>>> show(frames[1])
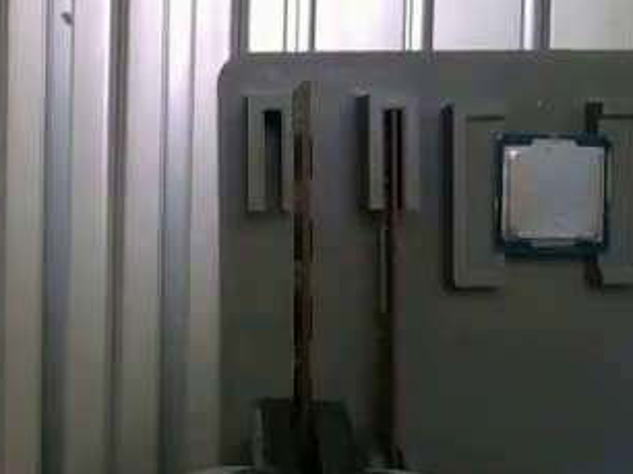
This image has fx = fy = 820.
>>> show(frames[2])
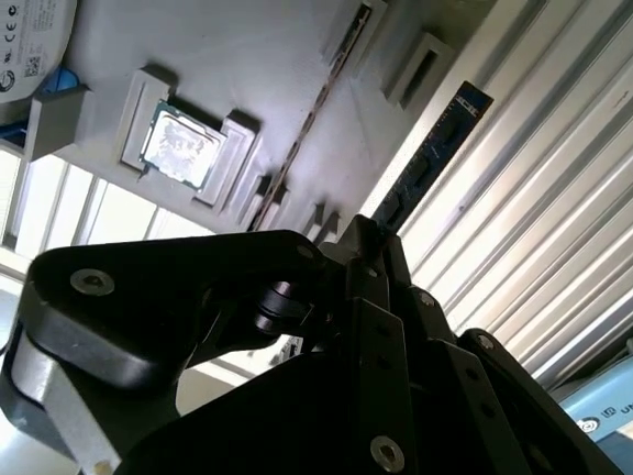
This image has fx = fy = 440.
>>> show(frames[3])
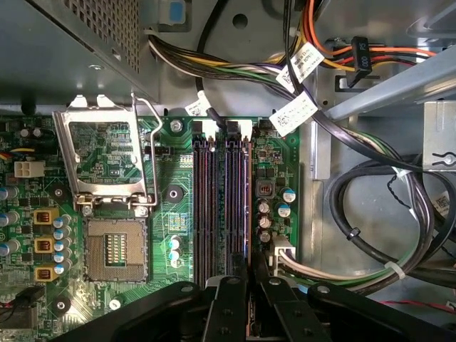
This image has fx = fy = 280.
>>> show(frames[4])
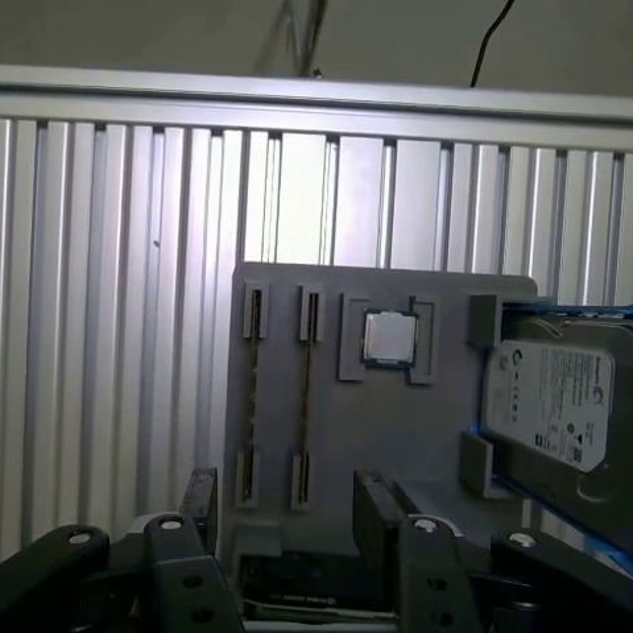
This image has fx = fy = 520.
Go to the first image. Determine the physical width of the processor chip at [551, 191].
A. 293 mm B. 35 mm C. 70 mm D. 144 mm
B
